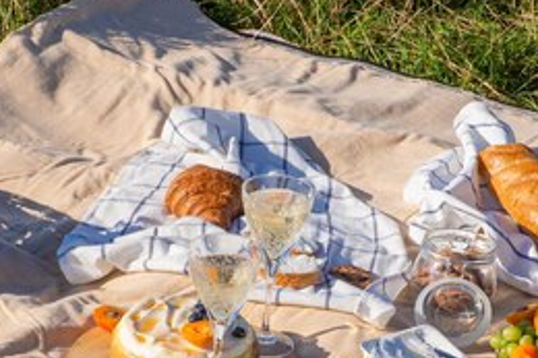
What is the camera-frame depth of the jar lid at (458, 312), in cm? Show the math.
Edge pixels: (413, 312), (492, 312)
Physical span parallel to the image plane ≈ 23.5 cm
Span in pixels = 492 - 413 = 79 px
Focal length ≈ 1580 px
Depth = focal length · physical span / span in pixels = 1580 · 23.5 / 79 = 470.0 cm
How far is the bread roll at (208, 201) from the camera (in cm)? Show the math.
Edge pixels: (164, 193), (242, 211)
Physical span parallel to the image plane ≈ 26.3 cm
Span in pixels = √((242 - 164)² + (211 - 193)²) = 80 px
Depth = focal length · physical span / span in pixels = 1580 · 26.3 / 80 = 519.4 cm
